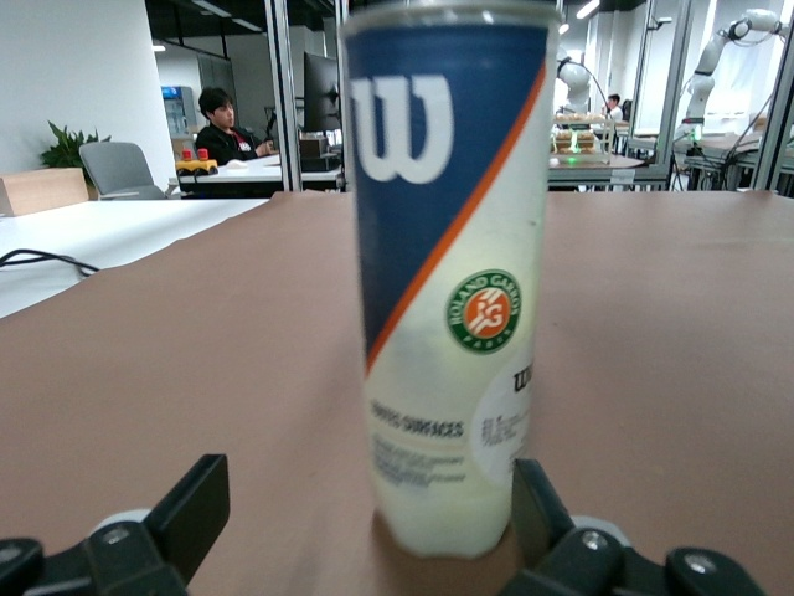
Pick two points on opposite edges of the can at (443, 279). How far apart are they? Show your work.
Physical size ≈ 6.5 cm
Opposite edges: (360, 279), (539, 279)
Apparent size = 539 - 360 = 179 px
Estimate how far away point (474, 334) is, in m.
0.17
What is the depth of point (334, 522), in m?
0.23
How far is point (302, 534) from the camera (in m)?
0.22
